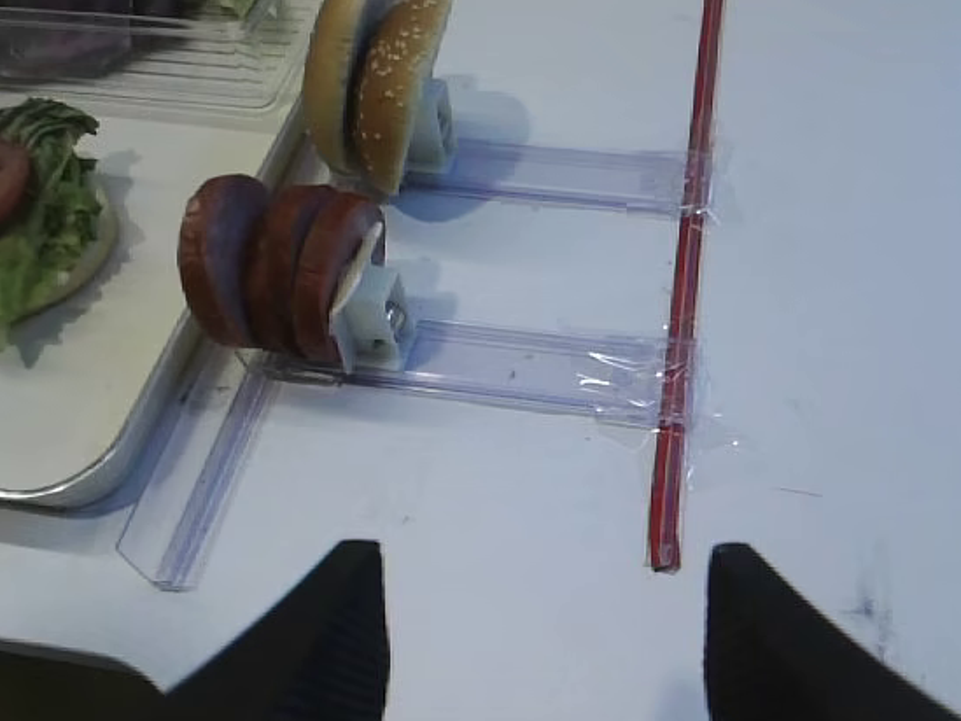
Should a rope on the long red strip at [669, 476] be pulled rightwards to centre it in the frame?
no
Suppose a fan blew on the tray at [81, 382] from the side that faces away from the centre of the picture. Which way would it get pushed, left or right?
right
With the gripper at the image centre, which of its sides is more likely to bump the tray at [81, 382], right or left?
left
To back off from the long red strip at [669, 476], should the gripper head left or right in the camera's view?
left
